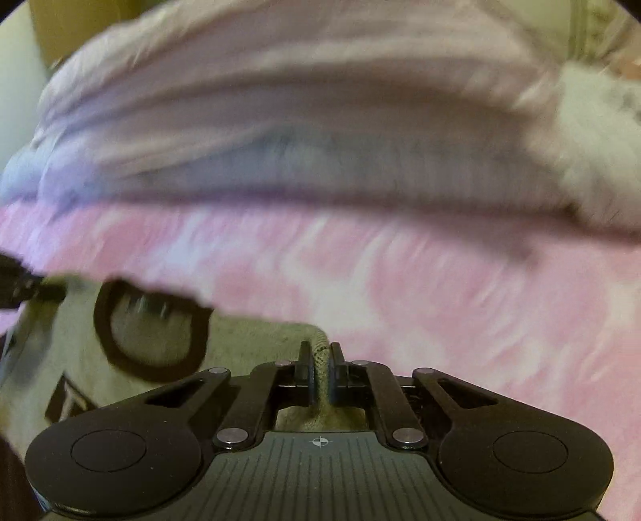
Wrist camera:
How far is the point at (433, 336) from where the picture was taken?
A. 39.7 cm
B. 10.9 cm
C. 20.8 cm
C
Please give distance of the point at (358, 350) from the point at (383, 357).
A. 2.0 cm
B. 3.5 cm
A
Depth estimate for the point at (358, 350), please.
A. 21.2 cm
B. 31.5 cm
A
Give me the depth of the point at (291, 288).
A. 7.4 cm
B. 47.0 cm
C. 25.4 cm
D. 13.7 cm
C
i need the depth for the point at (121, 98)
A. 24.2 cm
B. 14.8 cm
A
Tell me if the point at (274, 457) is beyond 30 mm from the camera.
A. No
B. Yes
B
